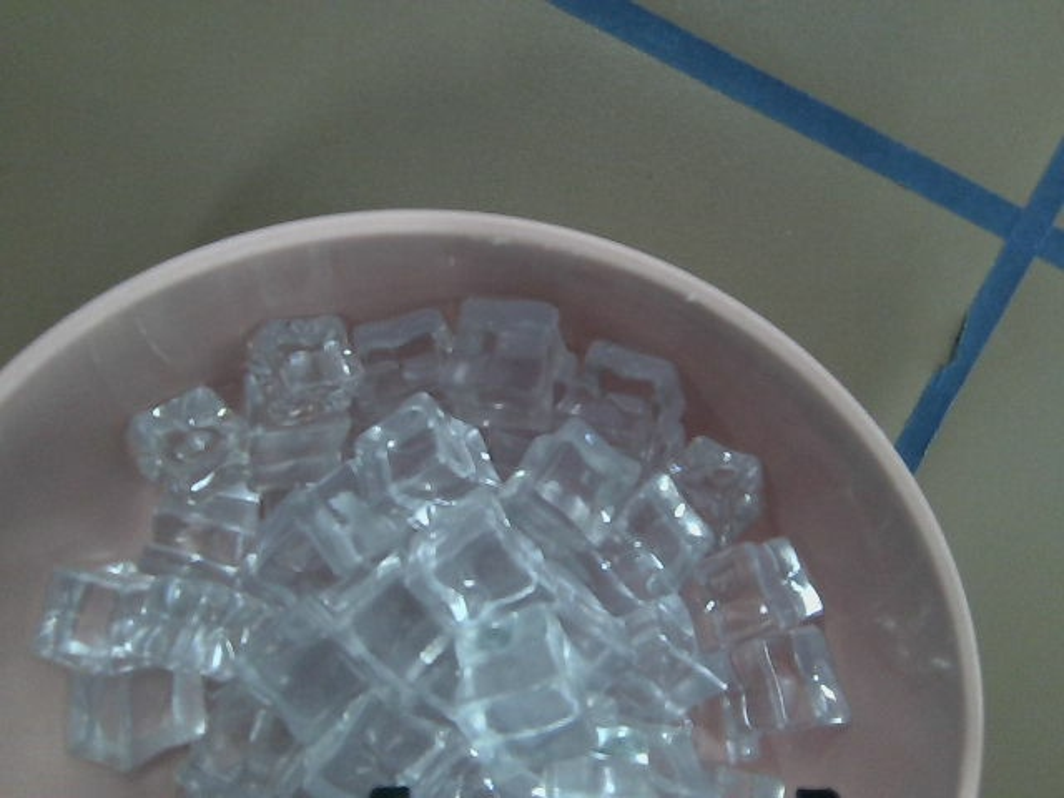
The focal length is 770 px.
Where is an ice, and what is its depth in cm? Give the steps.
Position in the image: (130, 715)
Edges: (69, 724), (205, 715)
Span in pixels = sqrt((205 - 69)^2 + (724 - 715)^2) = 136 px
Real span ≈ 3.0 cm
Depth = focal length * real span / span in pixels = 770 * 3.0 / 136 = 17.0 cm
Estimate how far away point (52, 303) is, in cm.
21.4
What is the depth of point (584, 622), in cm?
16.9
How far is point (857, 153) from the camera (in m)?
0.217
